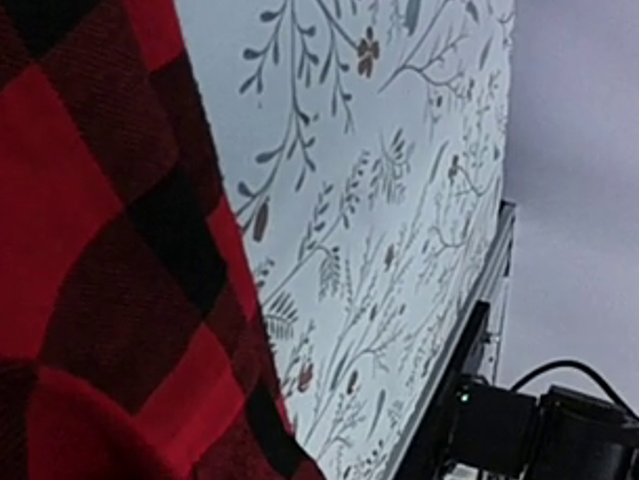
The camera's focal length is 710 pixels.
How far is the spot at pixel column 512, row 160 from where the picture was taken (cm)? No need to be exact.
61 centimetres

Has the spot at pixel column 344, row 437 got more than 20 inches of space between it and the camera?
nope

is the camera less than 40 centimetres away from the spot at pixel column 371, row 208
yep

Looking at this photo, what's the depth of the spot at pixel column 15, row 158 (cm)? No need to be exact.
10 centimetres

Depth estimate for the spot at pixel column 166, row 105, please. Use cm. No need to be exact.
13 centimetres

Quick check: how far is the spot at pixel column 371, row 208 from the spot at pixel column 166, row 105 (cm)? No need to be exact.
16 centimetres

